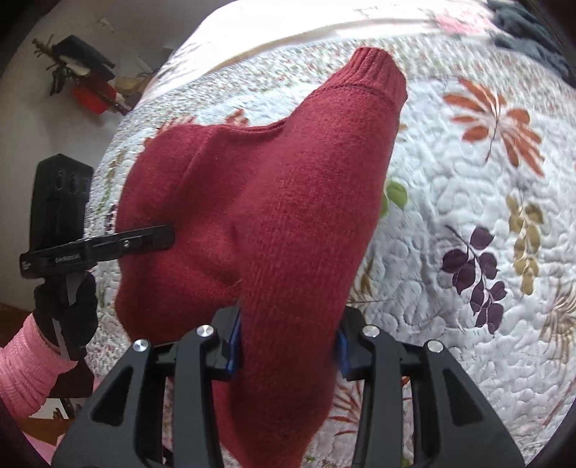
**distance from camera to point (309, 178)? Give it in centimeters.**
8.8 cm

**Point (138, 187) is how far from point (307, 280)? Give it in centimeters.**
18.0 cm

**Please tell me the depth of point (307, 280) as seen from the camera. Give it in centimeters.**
8.1 cm

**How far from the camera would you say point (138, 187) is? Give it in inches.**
6.5 in

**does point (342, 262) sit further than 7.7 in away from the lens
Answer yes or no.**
No

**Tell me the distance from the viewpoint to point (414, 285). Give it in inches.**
6.2 in

